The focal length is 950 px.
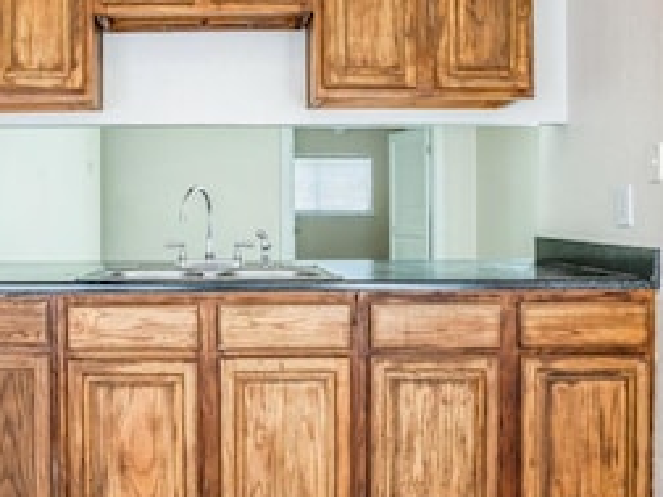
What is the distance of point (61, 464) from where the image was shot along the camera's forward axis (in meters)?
2.96

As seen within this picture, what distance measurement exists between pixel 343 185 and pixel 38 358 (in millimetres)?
1510

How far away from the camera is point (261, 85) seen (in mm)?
3684

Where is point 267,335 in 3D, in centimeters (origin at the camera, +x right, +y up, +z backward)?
(-21, -28, -303)

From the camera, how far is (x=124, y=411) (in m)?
2.98

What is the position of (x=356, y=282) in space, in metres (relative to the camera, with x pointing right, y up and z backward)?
(0.07, -0.11, -3.05)

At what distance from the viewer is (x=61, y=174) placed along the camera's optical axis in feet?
12.7

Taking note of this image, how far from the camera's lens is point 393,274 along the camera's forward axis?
323cm

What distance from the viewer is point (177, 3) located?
3267 millimetres

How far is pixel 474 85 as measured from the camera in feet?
11.2

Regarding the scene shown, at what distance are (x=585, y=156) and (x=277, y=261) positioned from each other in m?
1.22

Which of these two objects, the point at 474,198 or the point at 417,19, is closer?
the point at 417,19

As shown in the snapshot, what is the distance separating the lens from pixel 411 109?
3.71 meters

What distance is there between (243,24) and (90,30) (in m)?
0.60

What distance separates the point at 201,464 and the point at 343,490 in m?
0.46

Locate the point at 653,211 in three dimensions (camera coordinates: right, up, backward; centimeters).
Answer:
(99, 12, -313)

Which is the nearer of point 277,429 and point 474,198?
point 277,429

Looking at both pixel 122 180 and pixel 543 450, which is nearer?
pixel 543 450

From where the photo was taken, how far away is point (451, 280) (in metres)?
3.13

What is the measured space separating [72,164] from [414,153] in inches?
55.6

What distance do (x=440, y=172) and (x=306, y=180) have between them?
55cm
